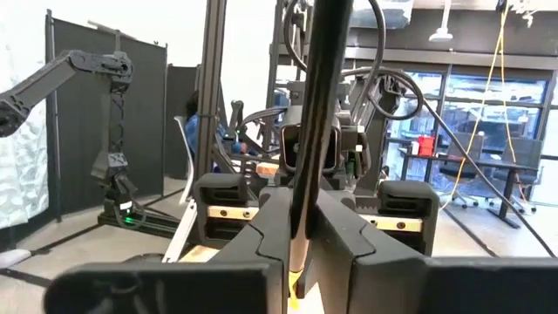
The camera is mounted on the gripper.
How far away does the point at (160, 160) sit from the point where this was shot? Answer: ~3.28 m
Out of the point at (119, 171) and the point at (486, 27), which is closer in? Answer: the point at (119, 171)
depth check: the point at (420, 242) vs the point at (536, 154), which is farther Answer: the point at (536, 154)
